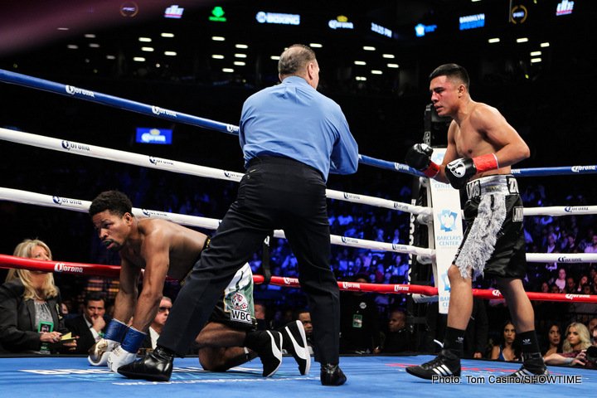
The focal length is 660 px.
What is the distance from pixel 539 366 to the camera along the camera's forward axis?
98.3 inches

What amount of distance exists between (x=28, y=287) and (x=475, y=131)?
2176 mm

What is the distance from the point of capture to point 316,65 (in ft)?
7.09

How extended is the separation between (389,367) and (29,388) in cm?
161

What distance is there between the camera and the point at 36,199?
2.29 metres

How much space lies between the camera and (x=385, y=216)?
13.9 m

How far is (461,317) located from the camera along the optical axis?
2.39 m

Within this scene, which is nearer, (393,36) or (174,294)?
(174,294)

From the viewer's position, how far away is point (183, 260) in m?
2.39

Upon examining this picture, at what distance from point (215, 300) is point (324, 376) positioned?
411mm

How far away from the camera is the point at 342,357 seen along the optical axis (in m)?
3.20

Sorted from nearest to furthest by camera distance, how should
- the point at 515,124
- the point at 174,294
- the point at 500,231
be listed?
the point at 500,231 → the point at 174,294 → the point at 515,124

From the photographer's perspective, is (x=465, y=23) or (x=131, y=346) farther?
(x=465, y=23)

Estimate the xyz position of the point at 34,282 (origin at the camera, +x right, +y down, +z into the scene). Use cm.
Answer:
(-128, 40, 318)

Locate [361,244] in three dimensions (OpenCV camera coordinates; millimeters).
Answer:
(306, 218, 3166)

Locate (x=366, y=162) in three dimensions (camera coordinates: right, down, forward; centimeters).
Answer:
(33, -18, 321)

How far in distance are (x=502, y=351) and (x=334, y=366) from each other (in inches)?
168

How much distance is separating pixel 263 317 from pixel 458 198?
266 cm

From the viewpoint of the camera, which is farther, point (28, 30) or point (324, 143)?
point (28, 30)

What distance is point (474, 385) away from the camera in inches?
85.7

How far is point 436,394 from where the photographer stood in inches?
73.5

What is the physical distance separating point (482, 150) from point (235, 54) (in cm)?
1544

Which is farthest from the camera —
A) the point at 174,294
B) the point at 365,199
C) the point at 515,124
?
the point at 515,124
